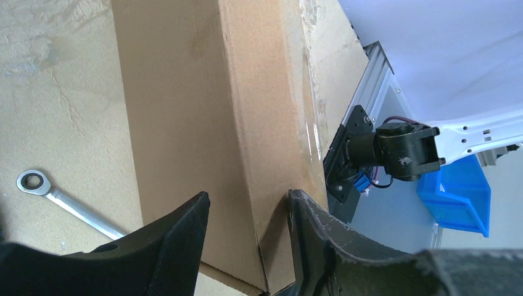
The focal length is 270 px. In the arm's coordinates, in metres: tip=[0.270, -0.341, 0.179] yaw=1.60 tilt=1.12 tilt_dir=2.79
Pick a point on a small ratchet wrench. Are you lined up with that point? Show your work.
Small ratchet wrench: pixel (41, 188)
Spot straight below the gripper: (251, 193)
Error right in the picture ≈ -0.097 m
Error up in the picture ≈ 0.001 m
Picture right, in the arm's axes = (cos(yaw), sin(yaw)) = (cos(1.60), sin(1.60)) = (-0.029, 1.000)
Picture up, in the arm's axes = (-sin(yaw), cos(yaw)) = (-1.000, -0.029)
Move = error right * picture right + error up * picture up = -0.097 * (-0.029, 1.000) + 0.001 * (-1.000, -0.029) = (0.002, -0.097) m
Target = tip + move = (0.270, -0.341) + (0.002, -0.097) = (0.272, -0.438) m
Distance to move = sqrt(0.002^2 + (-0.097)^2) = 0.097 m
Lined up (within 0.02 m)? 0.097 >= 0.02, so no
